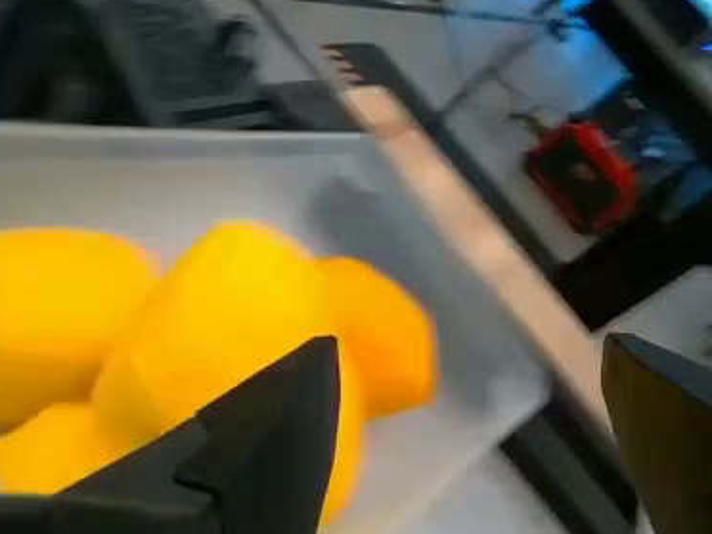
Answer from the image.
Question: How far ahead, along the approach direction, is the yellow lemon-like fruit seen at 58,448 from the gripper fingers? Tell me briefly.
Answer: 1.3 cm.

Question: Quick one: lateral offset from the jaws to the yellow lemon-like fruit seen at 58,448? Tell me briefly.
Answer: Close to 8.5 cm to the left.

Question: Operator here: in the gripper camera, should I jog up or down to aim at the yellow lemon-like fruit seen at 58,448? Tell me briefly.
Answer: Down from the camera's view.

